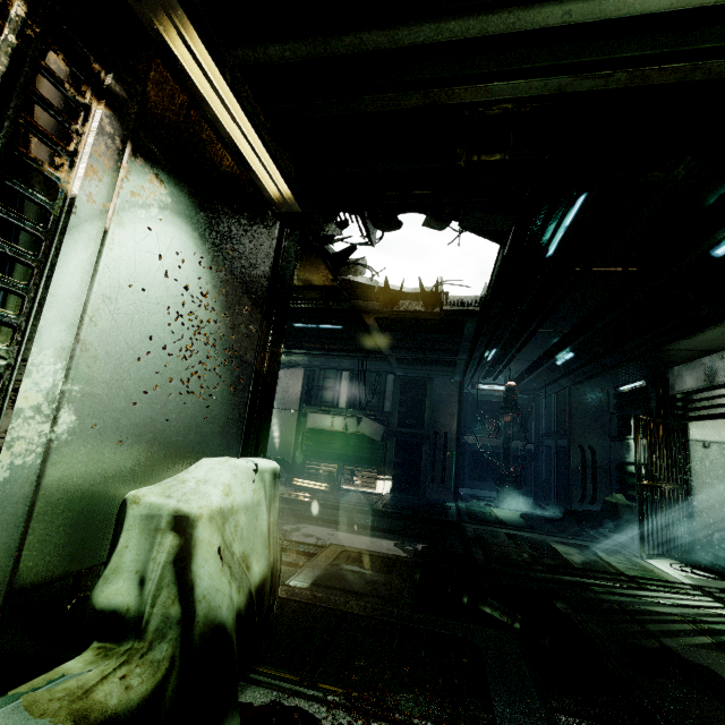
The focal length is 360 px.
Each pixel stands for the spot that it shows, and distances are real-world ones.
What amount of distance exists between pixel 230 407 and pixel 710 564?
10.4 metres

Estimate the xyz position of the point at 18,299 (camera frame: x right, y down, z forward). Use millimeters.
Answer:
(-1336, -244, 1408)

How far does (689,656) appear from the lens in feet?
12.2

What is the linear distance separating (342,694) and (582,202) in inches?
206

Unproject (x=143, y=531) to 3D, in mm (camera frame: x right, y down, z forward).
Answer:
(-949, 733, 1569)

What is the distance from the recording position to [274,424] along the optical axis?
1448 centimetres

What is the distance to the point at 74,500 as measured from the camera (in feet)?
5.48

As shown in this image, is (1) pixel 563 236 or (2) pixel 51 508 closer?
(2) pixel 51 508

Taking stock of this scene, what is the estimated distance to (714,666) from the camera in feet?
11.8

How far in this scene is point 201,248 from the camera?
2.41m

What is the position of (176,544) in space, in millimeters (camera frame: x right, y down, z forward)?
(-784, 765, 1525)

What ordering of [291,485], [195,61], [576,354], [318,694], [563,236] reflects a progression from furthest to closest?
[291,485] > [576,354] > [563,236] > [195,61] > [318,694]

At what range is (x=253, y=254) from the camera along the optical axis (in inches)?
120

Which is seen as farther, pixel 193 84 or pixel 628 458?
pixel 628 458

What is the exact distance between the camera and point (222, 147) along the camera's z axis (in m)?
2.56

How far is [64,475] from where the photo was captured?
1.62m

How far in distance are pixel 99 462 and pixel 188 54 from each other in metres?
2.21

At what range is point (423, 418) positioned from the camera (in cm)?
1318

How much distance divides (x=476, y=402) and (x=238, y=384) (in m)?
14.0

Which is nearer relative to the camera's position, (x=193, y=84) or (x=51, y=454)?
(x=51, y=454)

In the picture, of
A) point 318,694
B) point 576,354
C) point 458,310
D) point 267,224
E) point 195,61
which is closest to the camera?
point 318,694

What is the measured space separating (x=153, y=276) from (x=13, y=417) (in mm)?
962

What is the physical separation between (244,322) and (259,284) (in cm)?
42
